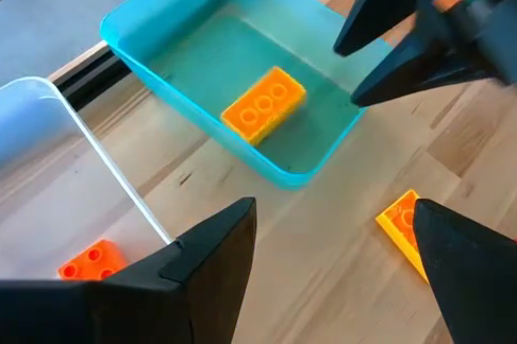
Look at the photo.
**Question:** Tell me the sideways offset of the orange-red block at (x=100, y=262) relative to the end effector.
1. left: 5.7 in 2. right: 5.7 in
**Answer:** 1. left: 5.7 in

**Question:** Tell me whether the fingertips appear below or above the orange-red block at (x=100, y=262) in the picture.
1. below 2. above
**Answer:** 2. above

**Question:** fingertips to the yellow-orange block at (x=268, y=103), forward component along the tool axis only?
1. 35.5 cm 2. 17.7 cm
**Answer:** 2. 17.7 cm

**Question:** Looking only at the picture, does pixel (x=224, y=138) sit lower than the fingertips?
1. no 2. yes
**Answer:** 1. no

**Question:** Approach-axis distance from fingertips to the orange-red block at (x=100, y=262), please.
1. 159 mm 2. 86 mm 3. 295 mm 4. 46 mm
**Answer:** 2. 86 mm

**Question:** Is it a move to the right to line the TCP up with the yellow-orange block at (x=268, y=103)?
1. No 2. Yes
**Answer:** 1. No

